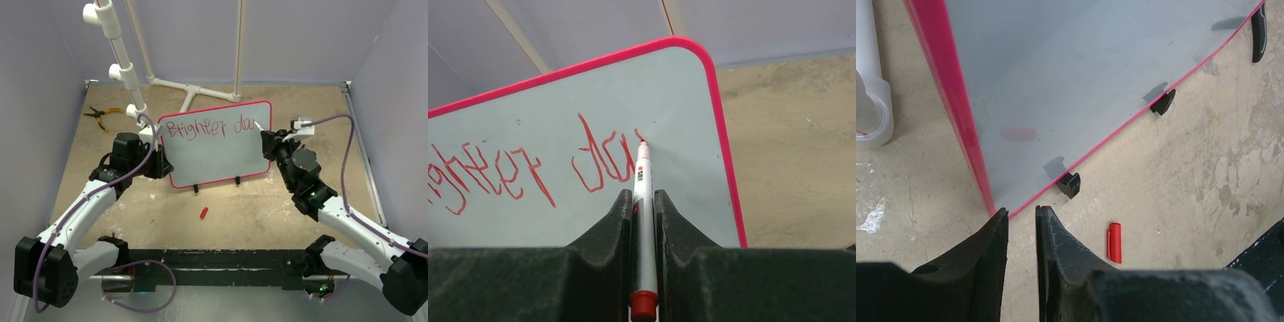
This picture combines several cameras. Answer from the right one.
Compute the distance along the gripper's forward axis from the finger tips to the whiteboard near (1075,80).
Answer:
2.7 cm
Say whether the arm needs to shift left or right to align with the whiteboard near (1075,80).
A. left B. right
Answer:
B
